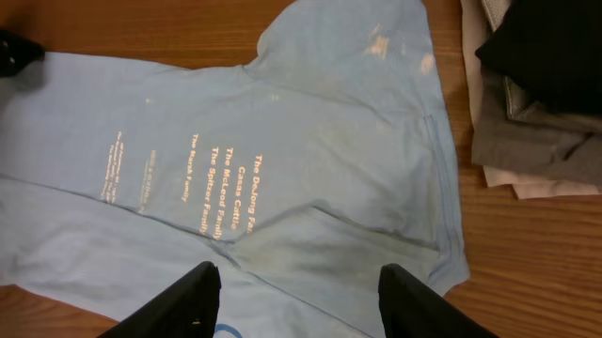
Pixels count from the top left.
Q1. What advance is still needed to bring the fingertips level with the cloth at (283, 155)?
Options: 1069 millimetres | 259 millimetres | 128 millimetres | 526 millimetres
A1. 259 millimetres

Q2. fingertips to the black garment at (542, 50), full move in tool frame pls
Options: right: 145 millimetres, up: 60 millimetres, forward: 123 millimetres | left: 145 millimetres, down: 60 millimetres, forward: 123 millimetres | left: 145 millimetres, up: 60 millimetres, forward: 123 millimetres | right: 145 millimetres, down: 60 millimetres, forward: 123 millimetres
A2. right: 145 millimetres, up: 60 millimetres, forward: 123 millimetres

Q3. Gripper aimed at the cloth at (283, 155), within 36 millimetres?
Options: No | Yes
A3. No

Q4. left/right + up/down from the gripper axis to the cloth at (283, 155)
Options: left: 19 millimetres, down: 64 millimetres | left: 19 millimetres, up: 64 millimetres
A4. left: 19 millimetres, down: 64 millimetres

